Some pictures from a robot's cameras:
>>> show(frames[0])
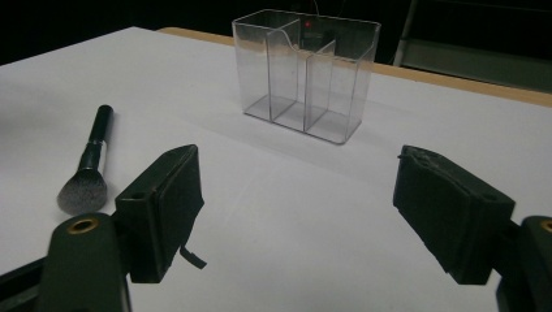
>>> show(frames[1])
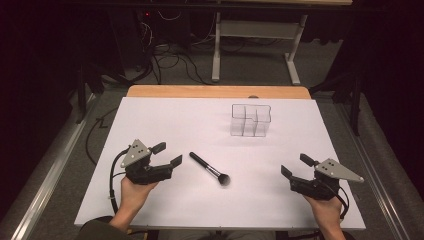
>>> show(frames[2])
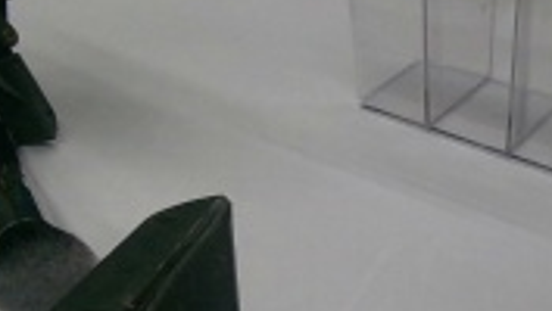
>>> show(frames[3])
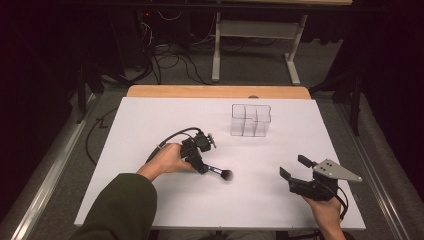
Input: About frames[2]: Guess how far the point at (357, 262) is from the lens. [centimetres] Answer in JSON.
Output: {"result_cm": 24.2}
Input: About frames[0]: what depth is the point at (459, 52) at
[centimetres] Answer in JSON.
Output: {"result_cm": 142.2}
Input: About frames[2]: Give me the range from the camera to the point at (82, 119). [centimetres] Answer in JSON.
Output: {"result_cm": 35.6}
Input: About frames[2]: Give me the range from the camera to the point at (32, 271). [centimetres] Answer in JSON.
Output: {"result_cm": 24.1}
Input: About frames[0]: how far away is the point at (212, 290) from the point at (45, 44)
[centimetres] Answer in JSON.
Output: {"result_cm": 114.5}
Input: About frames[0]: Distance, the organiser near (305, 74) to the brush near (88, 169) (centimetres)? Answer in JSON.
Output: {"result_cm": 19.7}
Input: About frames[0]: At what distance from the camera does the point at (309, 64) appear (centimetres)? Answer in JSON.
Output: {"result_cm": 24.2}
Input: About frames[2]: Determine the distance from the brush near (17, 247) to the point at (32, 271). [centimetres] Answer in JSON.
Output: {"result_cm": 1.0}
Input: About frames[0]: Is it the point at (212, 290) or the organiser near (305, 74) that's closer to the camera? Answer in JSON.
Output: {"result": "point at (212, 290)"}
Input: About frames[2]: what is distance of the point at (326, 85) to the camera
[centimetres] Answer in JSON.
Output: {"result_cm": 35.5}
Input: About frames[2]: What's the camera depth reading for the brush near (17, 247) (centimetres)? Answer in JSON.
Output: {"result_cm": 24.2}
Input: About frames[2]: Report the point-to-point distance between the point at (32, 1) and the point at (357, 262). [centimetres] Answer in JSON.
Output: {"result_cm": 34.0}
